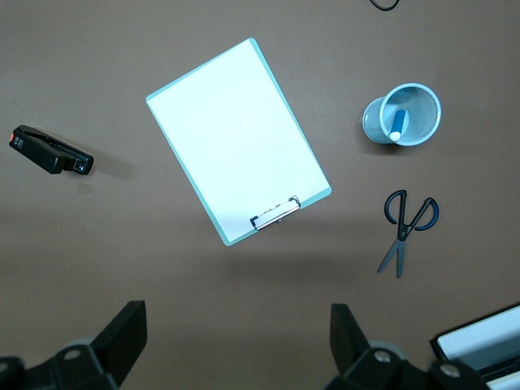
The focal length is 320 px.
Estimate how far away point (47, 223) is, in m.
0.60
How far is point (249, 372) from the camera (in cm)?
61.9
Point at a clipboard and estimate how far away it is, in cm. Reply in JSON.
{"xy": [224, 117], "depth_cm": 56.2}
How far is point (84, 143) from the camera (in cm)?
57.9
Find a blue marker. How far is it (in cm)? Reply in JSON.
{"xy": [394, 136], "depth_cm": 44.3}
